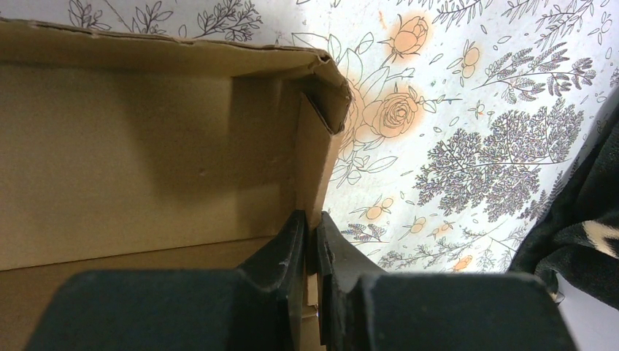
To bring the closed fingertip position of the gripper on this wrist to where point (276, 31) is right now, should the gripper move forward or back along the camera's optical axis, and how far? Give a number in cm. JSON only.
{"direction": "back", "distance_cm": 2.0}

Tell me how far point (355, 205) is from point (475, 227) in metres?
0.133

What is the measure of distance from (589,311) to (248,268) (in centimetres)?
53.8

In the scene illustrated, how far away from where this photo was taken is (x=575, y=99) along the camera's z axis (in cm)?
22.7

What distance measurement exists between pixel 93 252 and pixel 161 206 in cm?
3.9

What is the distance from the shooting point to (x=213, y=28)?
0.120m

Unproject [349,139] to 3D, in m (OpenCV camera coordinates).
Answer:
(0.020, -0.022, 0.171)

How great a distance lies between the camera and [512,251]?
0.317 meters

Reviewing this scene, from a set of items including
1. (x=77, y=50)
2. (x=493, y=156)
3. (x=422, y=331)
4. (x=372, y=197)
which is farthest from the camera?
(x=493, y=156)

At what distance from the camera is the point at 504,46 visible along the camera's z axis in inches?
6.96

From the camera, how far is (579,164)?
0.909 ft

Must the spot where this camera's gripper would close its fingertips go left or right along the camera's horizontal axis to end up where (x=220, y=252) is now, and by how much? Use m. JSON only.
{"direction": "left", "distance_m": 0.048}

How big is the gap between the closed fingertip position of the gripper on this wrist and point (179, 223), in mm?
66

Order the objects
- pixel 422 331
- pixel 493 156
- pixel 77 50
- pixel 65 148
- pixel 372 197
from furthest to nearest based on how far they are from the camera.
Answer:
pixel 493 156 > pixel 372 197 > pixel 65 148 > pixel 77 50 > pixel 422 331

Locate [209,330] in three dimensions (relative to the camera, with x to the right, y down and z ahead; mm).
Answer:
(-10, 14, 30)

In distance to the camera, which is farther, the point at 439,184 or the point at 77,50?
the point at 439,184

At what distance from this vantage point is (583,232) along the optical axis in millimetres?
264

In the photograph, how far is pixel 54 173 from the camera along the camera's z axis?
12.4 centimetres

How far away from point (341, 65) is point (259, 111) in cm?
4.4

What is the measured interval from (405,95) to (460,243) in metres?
0.162

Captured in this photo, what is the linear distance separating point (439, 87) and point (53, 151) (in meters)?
0.184

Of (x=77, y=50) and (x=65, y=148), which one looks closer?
(x=77, y=50)

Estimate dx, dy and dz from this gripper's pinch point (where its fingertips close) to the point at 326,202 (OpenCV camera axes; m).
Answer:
(0.009, -0.004, 0.040)

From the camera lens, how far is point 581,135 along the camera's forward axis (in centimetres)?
25.4

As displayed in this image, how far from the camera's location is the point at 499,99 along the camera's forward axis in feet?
0.649

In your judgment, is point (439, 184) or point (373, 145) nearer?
point (373, 145)

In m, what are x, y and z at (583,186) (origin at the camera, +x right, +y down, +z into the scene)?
(0.236, 0.006, 0.272)
